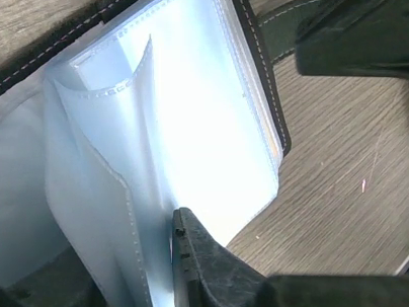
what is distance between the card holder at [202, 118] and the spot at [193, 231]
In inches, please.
The distance is about 1.8 inches.
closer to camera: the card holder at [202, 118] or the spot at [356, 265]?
That's the card holder at [202, 118].
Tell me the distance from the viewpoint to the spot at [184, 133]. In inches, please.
About 5.7 inches from the camera.
